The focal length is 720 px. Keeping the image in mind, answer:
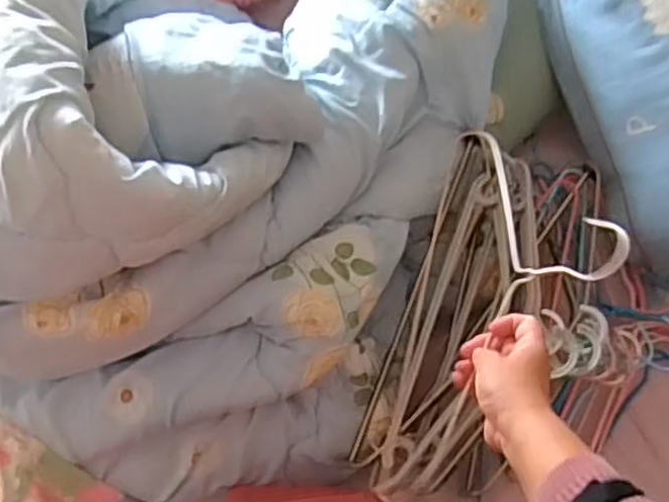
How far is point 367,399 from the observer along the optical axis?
802mm

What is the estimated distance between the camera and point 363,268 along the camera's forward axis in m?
0.760

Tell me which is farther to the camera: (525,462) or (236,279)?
(236,279)

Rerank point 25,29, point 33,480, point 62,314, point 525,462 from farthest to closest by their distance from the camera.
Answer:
point 33,480 → point 62,314 → point 25,29 → point 525,462

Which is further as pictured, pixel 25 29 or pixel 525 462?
pixel 25 29

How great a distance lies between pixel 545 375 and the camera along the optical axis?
1.865ft

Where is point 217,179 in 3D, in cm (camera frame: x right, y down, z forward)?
(-9.7, -5.9, 64.1)

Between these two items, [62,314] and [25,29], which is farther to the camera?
[62,314]

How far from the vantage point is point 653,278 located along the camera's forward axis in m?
0.872

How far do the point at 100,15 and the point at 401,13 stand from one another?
0.313 meters

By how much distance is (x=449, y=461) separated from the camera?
0.773 m

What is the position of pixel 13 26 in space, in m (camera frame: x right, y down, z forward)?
(-0.240, -0.168, 0.592)

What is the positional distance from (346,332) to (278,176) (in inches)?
6.71

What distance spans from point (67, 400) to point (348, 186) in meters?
0.361

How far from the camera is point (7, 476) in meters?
0.783

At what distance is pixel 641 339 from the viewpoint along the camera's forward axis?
0.838 meters

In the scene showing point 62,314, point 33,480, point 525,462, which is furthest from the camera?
point 33,480

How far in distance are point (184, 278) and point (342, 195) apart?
187 millimetres

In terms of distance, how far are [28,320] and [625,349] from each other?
638 millimetres

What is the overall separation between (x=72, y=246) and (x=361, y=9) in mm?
428

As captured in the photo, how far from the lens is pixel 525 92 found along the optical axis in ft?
3.196

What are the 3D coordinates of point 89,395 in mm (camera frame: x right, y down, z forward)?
(-240, 148, 743)

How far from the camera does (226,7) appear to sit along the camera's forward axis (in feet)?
3.178
